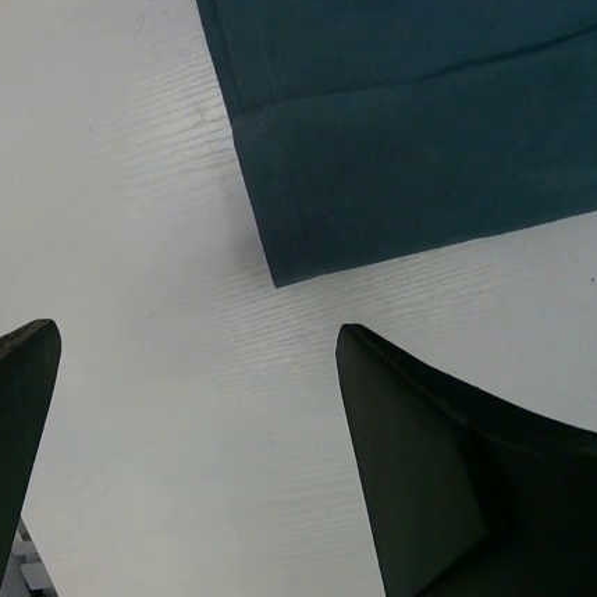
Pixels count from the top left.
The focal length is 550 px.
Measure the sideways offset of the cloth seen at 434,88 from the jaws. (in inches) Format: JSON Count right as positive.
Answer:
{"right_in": 4.0}
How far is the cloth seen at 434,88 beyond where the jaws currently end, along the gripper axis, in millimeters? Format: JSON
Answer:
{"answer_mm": 132}
